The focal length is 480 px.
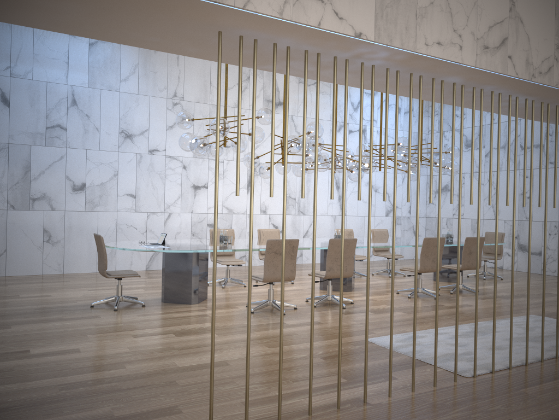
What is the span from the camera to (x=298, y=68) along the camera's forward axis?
3818mm

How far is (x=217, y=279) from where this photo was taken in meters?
8.70

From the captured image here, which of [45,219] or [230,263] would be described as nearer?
[230,263]

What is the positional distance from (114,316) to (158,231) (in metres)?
4.63

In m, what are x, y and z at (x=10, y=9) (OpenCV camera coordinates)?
(-1.55, -1.15, 2.79)

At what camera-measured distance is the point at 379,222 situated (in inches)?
538

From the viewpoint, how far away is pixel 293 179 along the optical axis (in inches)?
482

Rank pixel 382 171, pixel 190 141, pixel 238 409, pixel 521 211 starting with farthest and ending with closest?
pixel 382 171
pixel 521 211
pixel 190 141
pixel 238 409

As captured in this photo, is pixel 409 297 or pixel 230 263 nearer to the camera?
pixel 409 297

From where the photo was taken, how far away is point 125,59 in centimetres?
1014

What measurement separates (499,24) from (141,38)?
8.91ft

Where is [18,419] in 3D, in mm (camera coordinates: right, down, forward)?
(-1674, 1345, 3110)

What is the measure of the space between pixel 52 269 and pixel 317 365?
23.2 ft

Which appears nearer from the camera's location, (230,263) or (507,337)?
(507,337)

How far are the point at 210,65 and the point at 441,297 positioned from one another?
23.3 ft

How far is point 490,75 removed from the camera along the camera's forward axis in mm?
3869

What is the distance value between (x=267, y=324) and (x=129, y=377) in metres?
2.18

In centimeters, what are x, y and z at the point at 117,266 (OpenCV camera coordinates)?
(-339, 118, 1013)

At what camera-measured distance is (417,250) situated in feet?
12.3

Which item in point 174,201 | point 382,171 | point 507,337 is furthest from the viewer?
point 382,171

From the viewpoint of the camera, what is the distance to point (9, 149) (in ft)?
29.9

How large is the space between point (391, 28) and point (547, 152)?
2.34m

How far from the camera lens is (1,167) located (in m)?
9.05
